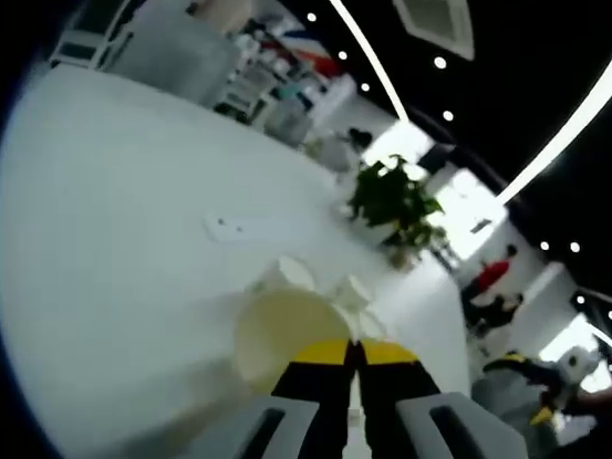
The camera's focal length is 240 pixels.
The spot at (219, 336) is how far from the spot at (338, 184) (m)? Just the number. 1.21
Tell me how far into the scene the spot at (177, 294) sits, measured from the camera. Measure in m. Just the number. 0.22
I'd like the distance from the camera to the spot at (338, 184). Measure in m. Just the number. 1.33
